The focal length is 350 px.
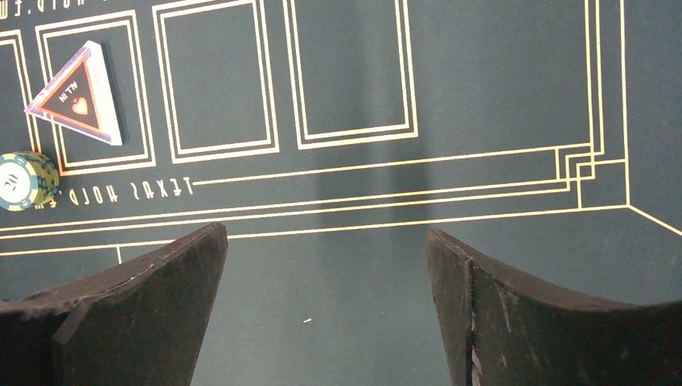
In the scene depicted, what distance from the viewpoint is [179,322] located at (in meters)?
0.107

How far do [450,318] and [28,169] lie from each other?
0.284 m

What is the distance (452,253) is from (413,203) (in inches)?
4.48

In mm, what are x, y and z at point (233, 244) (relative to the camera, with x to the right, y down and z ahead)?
(-73, 37, 242)

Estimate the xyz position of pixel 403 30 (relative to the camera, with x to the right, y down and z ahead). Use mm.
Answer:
(41, -100, 215)

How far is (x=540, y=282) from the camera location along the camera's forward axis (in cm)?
8.4

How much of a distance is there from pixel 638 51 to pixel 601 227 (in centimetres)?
10.6

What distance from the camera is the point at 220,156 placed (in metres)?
0.238

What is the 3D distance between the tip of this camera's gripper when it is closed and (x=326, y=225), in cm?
8.4

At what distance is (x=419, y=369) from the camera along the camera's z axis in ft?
0.766

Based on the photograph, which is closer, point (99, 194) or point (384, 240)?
point (384, 240)

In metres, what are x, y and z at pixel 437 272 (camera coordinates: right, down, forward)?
(0.037, 0.030, 0.129)

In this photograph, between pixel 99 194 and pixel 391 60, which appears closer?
pixel 391 60

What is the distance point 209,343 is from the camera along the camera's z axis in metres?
0.252

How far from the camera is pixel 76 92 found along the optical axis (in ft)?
0.777

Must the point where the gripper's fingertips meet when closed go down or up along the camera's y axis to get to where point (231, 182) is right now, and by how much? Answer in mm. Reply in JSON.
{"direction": "up", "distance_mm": 24}

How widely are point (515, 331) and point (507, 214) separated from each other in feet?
0.533

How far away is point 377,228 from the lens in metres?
0.229

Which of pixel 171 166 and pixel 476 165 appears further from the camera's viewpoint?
pixel 171 166

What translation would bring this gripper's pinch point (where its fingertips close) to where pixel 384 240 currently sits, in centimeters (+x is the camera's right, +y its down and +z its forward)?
(3.7, 1.4, 7.9)

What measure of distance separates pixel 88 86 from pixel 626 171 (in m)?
0.353

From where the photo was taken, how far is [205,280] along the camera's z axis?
0.127 m

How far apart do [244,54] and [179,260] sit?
16.7cm

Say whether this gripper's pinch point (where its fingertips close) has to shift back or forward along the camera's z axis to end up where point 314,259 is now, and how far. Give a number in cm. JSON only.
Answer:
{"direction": "forward", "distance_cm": 8.7}

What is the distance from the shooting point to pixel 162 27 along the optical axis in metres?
0.235
